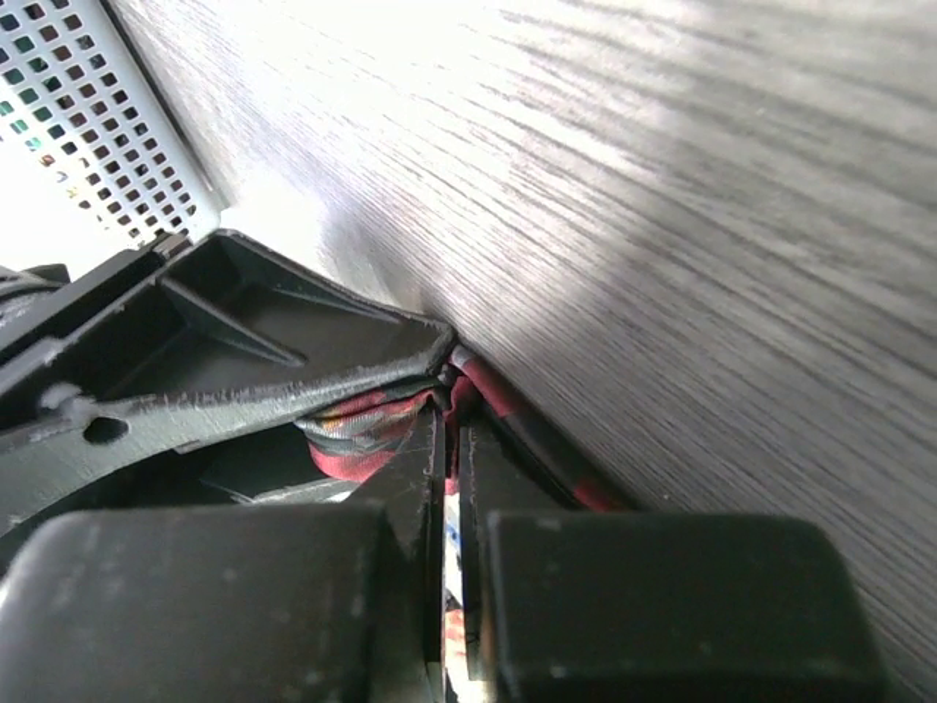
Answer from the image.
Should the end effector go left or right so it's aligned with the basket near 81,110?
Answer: left
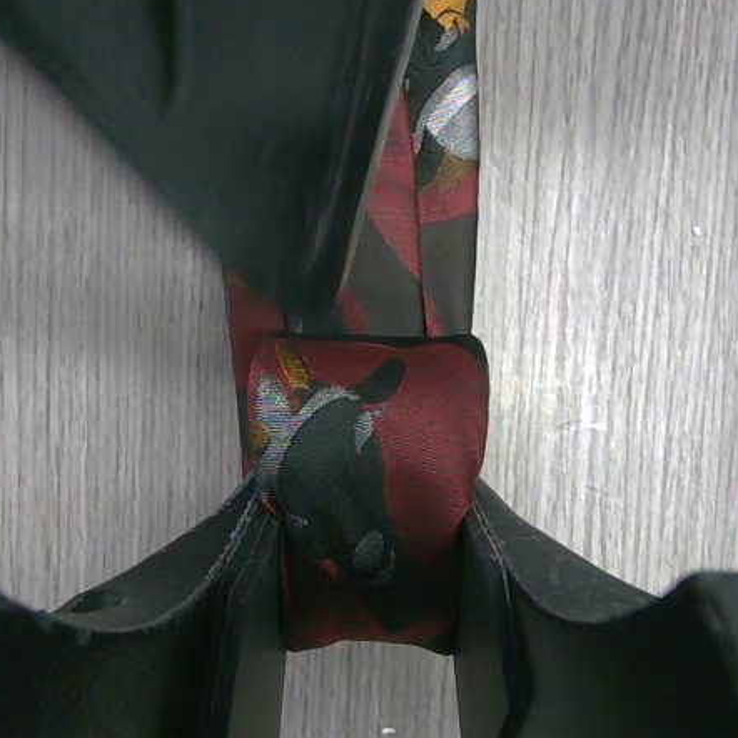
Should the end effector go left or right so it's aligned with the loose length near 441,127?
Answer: right
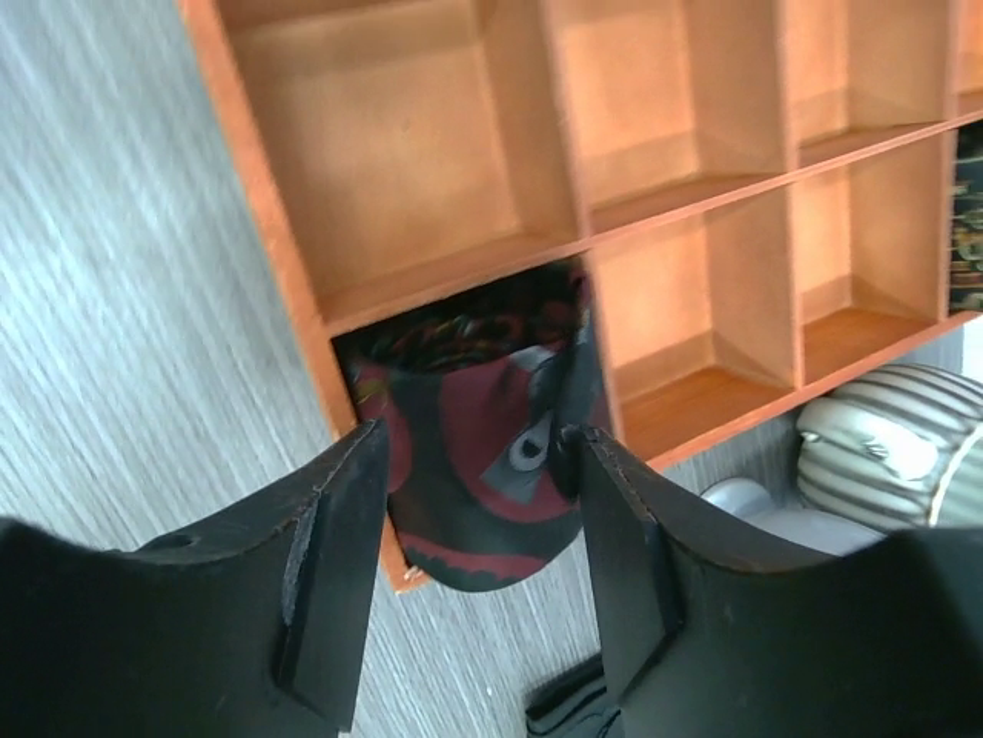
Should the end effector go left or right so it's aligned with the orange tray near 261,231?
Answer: left
